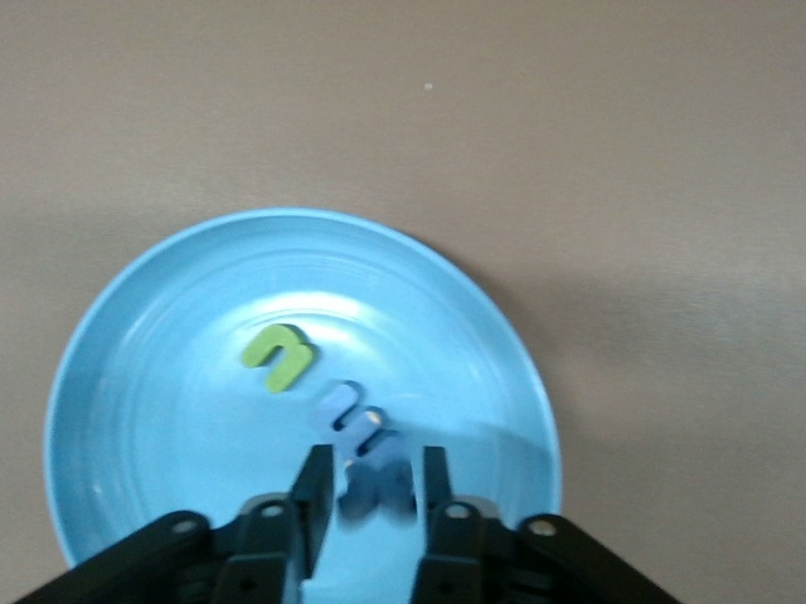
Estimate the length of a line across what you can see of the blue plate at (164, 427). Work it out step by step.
Actual size ≈ 18.3 cm
Edge pixels: (51, 397), (527, 354)
Size in the image = √((527 − 51)² + (397 − 354)²) = 478 px
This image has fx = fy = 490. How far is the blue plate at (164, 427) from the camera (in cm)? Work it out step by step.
Depth = focal length × actual size / size in the image = 490 × 18.3 / 478 = 18.8 cm
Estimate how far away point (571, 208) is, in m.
0.194
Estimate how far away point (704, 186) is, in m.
0.189
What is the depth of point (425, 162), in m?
0.198
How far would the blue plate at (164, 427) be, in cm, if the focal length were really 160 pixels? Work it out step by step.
Depth = focal length × actual size / size in the image = 160 × 18.3 / 478 = 6.1 cm
